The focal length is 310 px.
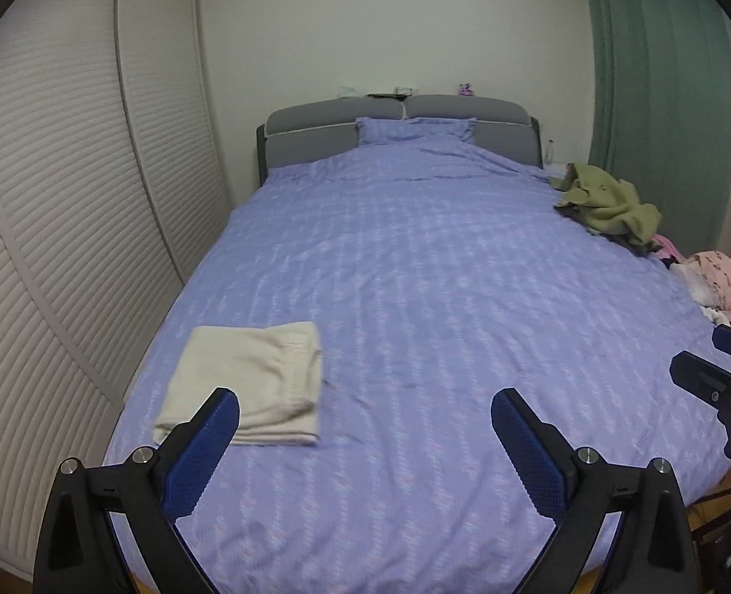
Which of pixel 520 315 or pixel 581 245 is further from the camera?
pixel 581 245

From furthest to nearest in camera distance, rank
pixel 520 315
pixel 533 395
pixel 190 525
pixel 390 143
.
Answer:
1. pixel 390 143
2. pixel 520 315
3. pixel 533 395
4. pixel 190 525

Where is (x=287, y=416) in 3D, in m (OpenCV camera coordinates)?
(-0.127, 0.193, 0.462)

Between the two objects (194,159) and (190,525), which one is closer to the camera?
(190,525)

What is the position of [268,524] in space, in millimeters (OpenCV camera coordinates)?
(-142, 332, 344)

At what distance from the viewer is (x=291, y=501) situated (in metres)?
0.376

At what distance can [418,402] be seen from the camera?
494 mm

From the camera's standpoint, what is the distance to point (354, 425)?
471 millimetres

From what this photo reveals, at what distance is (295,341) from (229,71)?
7.164 ft

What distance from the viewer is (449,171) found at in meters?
1.379

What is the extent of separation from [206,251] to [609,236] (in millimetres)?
2246

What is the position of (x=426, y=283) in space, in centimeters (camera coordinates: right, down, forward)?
(14.6, -3.2, 72.4)

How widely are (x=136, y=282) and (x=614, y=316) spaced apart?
1.836 metres

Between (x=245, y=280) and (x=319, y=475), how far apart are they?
56.9 centimetres

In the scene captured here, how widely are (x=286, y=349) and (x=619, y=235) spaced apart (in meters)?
1.208

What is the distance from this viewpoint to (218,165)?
6.620 ft

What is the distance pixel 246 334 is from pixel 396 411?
0.326 meters

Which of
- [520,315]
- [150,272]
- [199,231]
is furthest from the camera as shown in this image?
[199,231]

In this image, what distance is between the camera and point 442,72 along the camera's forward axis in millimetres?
1674

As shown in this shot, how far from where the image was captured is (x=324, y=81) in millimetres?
1727

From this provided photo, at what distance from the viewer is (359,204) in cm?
114.2

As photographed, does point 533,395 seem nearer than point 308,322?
Yes

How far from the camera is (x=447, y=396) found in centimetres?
49.7
